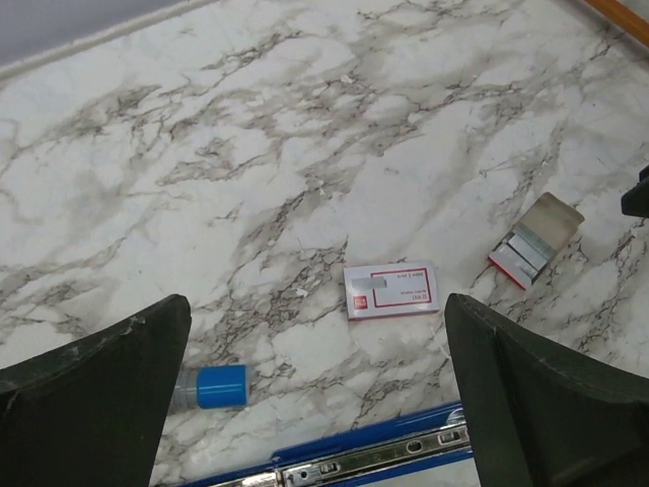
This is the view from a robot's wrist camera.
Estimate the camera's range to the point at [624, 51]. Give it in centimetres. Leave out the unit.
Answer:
42.1
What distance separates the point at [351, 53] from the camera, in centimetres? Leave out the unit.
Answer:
41.7
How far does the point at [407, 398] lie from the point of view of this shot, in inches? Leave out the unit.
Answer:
12.1
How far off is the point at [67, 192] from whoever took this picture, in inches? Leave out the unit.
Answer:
14.4
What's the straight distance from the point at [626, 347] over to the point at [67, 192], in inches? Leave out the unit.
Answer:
18.0
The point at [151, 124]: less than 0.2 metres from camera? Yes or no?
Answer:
No
